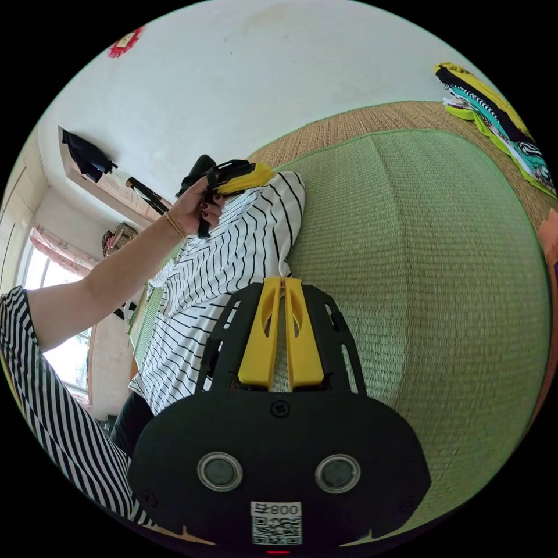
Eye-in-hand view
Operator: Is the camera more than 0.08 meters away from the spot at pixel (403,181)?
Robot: Yes.
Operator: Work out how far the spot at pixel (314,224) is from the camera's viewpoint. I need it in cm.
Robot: Looks like 24.4 centimeters.
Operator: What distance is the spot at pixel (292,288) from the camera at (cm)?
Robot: 10.7 centimeters.
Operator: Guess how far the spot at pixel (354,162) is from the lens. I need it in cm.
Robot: The depth is 24.5 centimeters.
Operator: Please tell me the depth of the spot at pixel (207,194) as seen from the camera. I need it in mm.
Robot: 242 millimeters or so.
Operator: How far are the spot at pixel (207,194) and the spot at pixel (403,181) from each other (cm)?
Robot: Around 31.7 centimeters.
